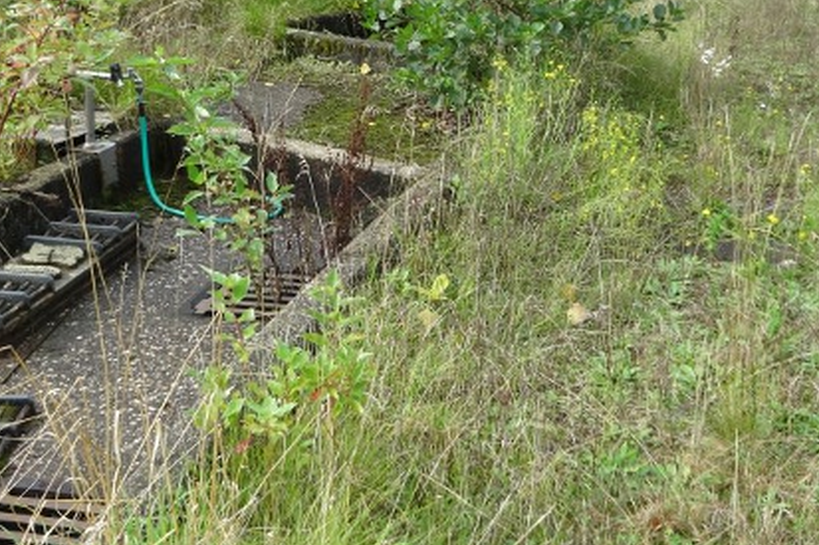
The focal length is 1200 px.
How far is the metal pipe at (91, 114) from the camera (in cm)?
457.4
